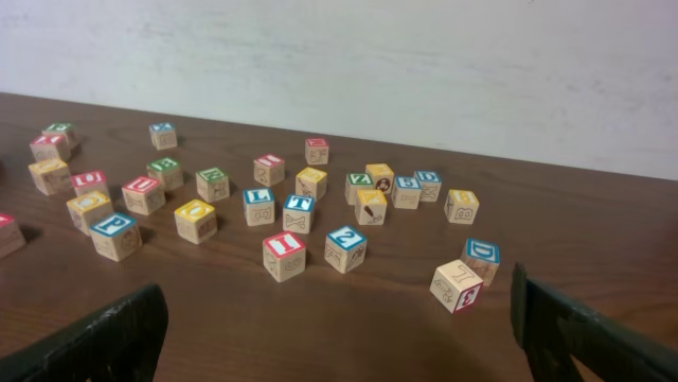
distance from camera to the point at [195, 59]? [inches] 23.3
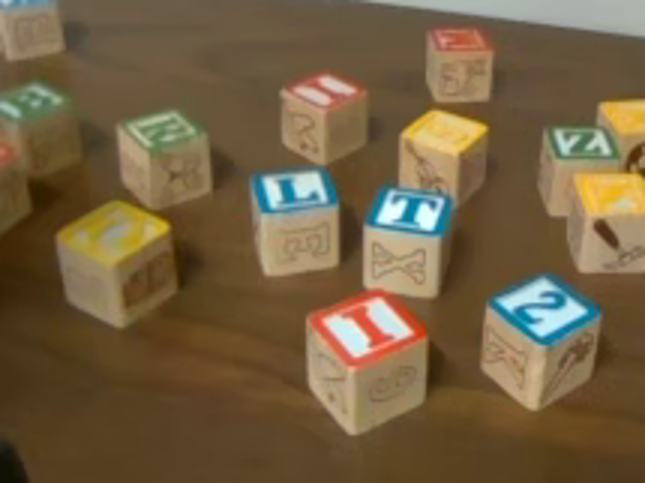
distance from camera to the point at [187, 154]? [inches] 17.1
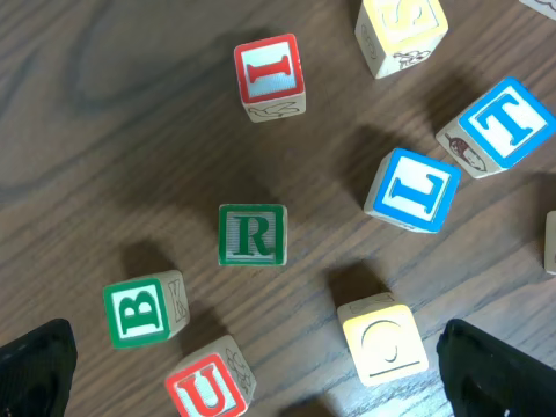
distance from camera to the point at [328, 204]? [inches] 7.8
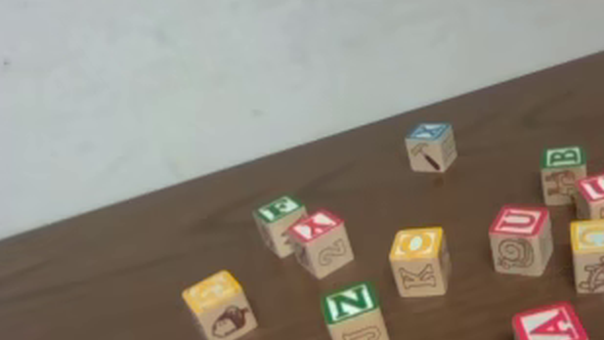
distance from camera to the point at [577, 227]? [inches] 13.3
